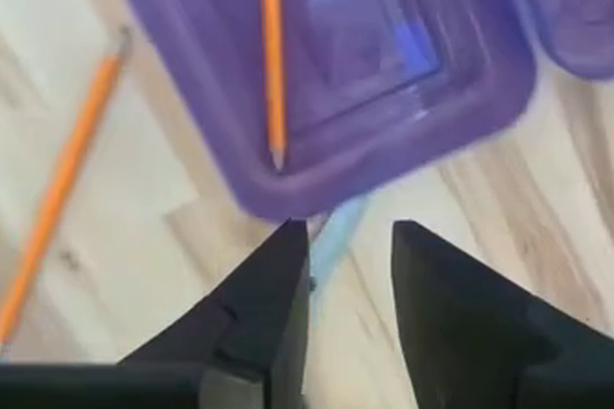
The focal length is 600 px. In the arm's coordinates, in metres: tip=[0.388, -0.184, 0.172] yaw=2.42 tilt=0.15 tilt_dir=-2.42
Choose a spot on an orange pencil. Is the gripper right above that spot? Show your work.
Orange pencil: at (277, 81)
Spot straight below the gripper: (310, 103)
Gap right in the picture ≈ -0.015 m
Gap up in the picture ≈ 0.011 m
Picture right, in the arm's axes = (cos(yaw), sin(yaw)) = (cos(2.42), sin(2.42)) = (-0.751, 0.661)
Picture up, in the arm's axes = (-sin(yaw), cos(yaw)) = (-0.661, -0.751)
Move = gap right × picture right + gap up × picture up = -0.015 × (-0.751, 0.661) + 0.011 × (-0.661, -0.751) = (0.004, -0.018) m
Goal = tip + move = (0.388, -0.184) + (0.004, -0.018) = (0.392, -0.202) m
Distance to move = √(0.004² + (-0.018)²) = 0.018 m
Lined up (within 0.02 m)? 0.018 < 0.02, so yes
